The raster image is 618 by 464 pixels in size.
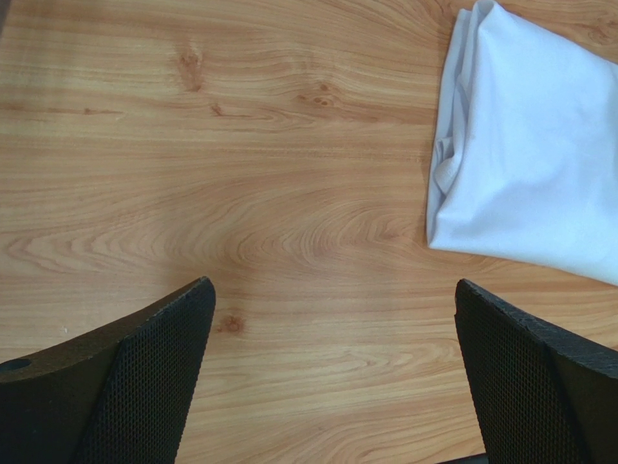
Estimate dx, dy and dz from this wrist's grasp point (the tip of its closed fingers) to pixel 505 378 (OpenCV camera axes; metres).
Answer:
(0.040, 0.016, -0.047)

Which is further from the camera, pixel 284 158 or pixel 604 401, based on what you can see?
pixel 284 158

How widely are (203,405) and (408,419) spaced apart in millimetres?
147

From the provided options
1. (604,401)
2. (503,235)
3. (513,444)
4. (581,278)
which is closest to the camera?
(604,401)

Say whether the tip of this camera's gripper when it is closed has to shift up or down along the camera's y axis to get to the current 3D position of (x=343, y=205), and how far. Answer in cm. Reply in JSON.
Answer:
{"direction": "up", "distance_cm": 4.0}

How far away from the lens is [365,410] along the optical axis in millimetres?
294

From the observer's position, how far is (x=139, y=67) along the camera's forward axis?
0.894 feet

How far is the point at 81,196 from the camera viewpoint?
0.259 m

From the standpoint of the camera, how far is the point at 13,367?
7.8 centimetres

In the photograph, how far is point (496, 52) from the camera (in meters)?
0.316

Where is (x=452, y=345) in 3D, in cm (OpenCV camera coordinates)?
(11.2, 8.8, 31.5)

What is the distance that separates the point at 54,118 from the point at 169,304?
0.661ft

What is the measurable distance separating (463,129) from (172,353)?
0.875ft

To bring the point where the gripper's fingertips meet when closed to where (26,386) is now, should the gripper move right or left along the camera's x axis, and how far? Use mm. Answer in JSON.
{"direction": "left", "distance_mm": 50}

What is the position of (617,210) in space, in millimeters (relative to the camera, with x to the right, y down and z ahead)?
(252, -18, 323)

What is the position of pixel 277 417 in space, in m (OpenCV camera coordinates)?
(-0.020, 0.124, 0.278)

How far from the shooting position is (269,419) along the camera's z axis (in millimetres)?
277

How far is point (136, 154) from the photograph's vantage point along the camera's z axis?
26.8 cm

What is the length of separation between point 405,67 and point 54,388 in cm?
31.9

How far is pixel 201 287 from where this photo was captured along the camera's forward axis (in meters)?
0.137

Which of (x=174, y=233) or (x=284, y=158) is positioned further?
(x=284, y=158)

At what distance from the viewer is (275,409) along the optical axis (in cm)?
27.8

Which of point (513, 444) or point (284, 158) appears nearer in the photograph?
point (513, 444)

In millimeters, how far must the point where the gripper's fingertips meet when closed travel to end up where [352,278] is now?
152

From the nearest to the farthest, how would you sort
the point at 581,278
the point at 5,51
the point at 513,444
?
the point at 513,444, the point at 5,51, the point at 581,278

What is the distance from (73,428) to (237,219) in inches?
8.40

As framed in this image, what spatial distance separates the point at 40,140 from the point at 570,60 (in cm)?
40.0
